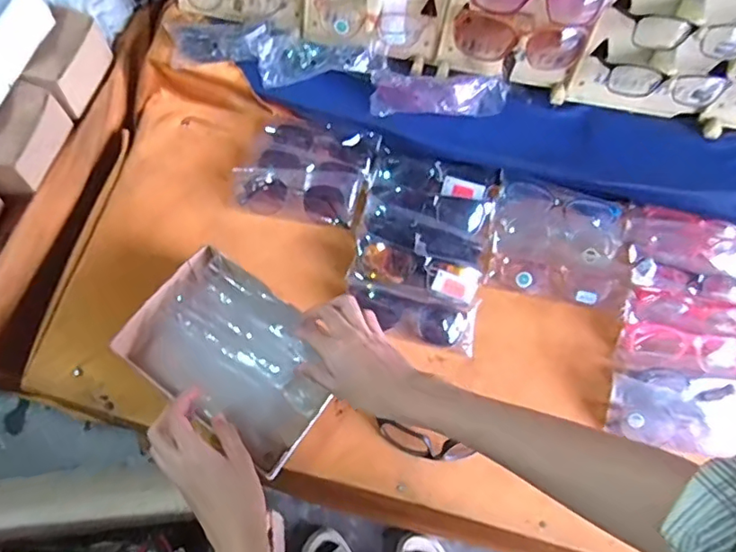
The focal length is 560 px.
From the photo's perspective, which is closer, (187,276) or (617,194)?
(187,276)

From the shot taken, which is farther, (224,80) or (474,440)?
(224,80)

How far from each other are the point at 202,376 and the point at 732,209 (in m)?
0.630

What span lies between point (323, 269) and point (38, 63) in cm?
42.4

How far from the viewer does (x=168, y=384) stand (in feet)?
1.824

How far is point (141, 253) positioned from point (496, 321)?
0.422 metres

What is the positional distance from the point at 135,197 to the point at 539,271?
49.0cm

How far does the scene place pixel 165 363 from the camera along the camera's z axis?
0.556 metres

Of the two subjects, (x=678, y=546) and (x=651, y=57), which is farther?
(x=651, y=57)

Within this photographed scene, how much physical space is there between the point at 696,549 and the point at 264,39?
24.58 inches

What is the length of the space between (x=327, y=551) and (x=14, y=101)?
97.5 centimetres

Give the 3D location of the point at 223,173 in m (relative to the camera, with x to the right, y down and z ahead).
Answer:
(-0.182, -0.129, 0.683)

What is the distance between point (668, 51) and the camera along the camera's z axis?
625mm

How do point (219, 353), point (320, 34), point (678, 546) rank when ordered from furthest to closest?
1. point (320, 34)
2. point (219, 353)
3. point (678, 546)

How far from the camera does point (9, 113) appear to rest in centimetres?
58.6

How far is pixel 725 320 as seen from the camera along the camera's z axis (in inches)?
25.07

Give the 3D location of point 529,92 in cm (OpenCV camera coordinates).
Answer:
(19.9, -22.9, 70.9)

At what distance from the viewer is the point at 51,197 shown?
63.6 cm

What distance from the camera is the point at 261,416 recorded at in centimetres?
56.1

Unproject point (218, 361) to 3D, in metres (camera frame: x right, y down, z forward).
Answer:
(-0.153, 0.087, 0.555)

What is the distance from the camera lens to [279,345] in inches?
21.76

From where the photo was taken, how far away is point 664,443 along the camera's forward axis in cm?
59.4

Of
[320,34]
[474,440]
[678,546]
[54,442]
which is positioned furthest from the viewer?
[54,442]
